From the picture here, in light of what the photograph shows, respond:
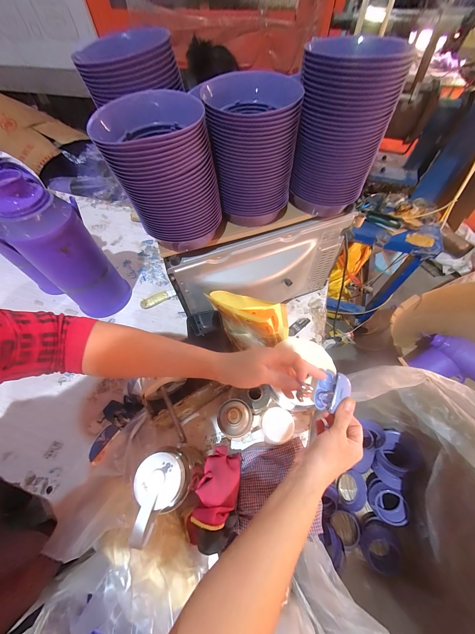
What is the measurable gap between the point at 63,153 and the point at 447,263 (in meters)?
2.603

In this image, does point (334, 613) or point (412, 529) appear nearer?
point (334, 613)

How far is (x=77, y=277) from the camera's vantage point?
1.944ft

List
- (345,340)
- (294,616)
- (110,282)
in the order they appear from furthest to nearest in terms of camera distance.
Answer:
1. (345,340)
2. (110,282)
3. (294,616)

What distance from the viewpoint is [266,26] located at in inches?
38.33

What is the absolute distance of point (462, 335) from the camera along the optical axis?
103.1 cm

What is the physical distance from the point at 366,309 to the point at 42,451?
134.5 cm

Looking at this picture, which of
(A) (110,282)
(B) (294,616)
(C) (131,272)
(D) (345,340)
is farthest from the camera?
(D) (345,340)

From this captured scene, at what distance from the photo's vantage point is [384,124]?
37.2cm

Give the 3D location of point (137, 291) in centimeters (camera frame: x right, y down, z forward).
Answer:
(-33.7, -8.6, 74.8)

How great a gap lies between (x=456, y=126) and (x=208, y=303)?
985mm

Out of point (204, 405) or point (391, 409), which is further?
point (391, 409)

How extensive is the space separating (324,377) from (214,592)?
0.274 metres

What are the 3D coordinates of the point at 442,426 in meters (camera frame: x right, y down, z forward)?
(0.587, 0.311, 0.636)

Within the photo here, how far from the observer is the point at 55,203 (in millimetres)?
487

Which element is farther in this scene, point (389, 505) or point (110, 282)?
point (389, 505)

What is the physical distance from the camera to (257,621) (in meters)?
0.216

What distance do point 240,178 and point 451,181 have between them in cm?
90.0

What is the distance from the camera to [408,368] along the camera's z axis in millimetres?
646

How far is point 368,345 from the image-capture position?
129.6cm

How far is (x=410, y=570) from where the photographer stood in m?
0.748

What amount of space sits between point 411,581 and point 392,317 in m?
0.866

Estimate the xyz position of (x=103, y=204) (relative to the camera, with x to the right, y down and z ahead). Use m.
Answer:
(-0.602, -0.506, 1.001)
